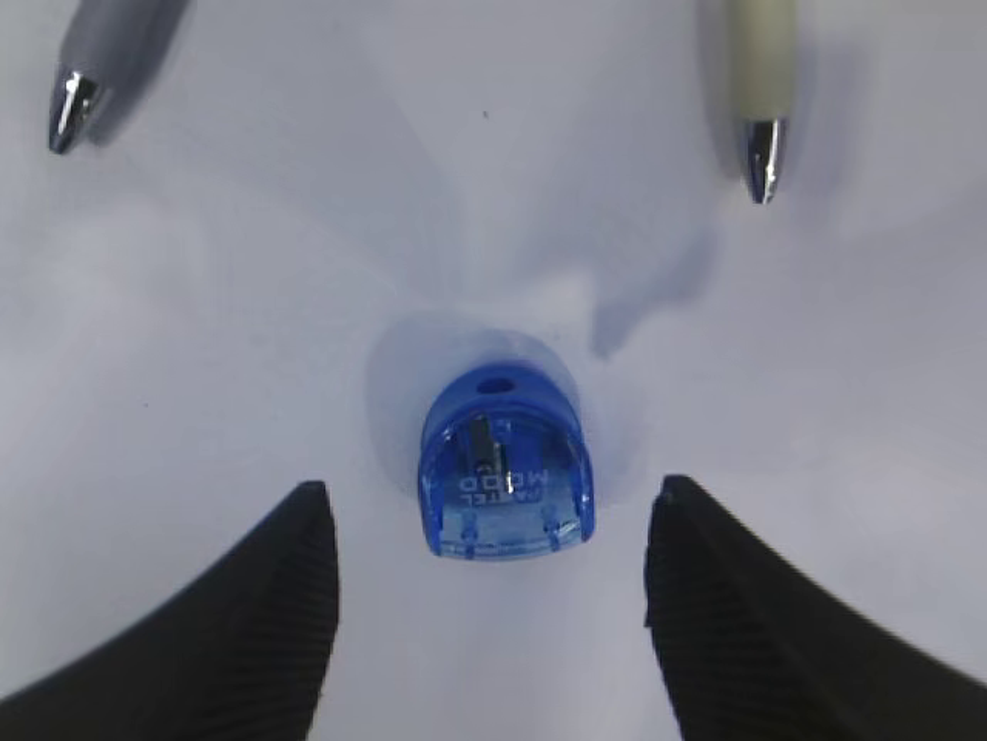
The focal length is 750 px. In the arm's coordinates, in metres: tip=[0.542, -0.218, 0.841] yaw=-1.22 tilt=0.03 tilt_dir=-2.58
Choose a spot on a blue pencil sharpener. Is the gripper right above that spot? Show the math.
Blue pencil sharpener: pixel (503, 462)
Spot straight below the gripper: (485, 404)
Error right in the picture ≈ 0.004 m
Error up in the picture ≈ -0.012 m
Picture right, in the arm's axes = (cos(yaw), sin(yaw)) = (cos(-1.22), sin(-1.22)) = (0.344, -0.939)
Picture up, in the arm's axes = (-sin(yaw), cos(yaw)) = (0.939, 0.344)
Move = error right × picture right + error up × picture up = 0.004 × (0.344, -0.939) + (-0.012) × (0.939, 0.344) = (-0.010, -0.008) m
New position = tip + move = (0.542, -0.218) + (-0.010, -0.008) = (0.532, -0.226) m
Length of the move = √((-0.010)² + (-0.008)²) = 0.013 m
Lined up (within 0.02 m)? 0.013 < 0.02, so yes
